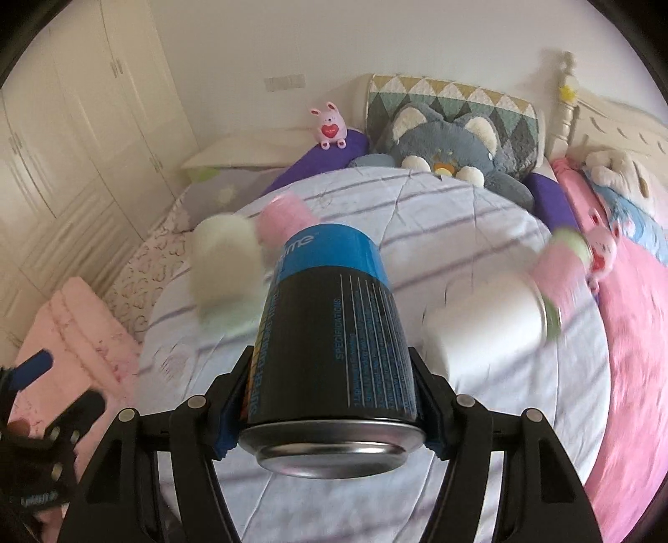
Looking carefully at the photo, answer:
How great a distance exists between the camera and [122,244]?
130.9 centimetres

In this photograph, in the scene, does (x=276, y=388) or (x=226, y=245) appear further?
(x=226, y=245)

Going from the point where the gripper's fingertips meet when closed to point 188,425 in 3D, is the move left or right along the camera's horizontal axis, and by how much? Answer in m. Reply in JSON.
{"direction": "left", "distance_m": 0.044}

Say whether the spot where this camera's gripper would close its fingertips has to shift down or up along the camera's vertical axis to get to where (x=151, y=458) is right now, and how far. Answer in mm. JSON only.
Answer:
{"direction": "down", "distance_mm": 21}

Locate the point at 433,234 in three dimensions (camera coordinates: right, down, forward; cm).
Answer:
(12.3, -6.1, 28.2)

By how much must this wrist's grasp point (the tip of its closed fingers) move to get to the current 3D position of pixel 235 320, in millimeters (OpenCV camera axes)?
(-83, -7, 85)

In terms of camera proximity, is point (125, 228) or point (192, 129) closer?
point (125, 228)

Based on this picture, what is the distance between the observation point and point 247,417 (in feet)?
0.24

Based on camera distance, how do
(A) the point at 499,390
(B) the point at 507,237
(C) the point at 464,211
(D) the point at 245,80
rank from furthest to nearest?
(D) the point at 245,80
(C) the point at 464,211
(B) the point at 507,237
(A) the point at 499,390

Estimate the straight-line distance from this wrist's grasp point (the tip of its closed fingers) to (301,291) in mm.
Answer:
49

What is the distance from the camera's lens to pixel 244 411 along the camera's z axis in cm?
7.7

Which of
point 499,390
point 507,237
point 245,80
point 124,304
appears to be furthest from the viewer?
point 245,80

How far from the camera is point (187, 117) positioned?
1399 mm

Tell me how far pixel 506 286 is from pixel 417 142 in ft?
2.38

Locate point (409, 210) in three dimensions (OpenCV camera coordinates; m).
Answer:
(0.105, -0.099, 0.314)

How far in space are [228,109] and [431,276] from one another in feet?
5.52

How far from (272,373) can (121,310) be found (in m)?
1.22

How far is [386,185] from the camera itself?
35.4 cm

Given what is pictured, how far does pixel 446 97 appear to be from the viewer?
2.160ft

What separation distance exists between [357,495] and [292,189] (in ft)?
1.29

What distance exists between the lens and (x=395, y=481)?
0.467 feet

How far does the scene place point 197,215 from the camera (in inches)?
40.95

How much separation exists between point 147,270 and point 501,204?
1311mm

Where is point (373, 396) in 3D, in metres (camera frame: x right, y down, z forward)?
(0.013, 0.032, 0.069)

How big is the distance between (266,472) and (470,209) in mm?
375

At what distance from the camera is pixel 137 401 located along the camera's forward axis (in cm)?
20.2

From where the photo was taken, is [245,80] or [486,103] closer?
[486,103]
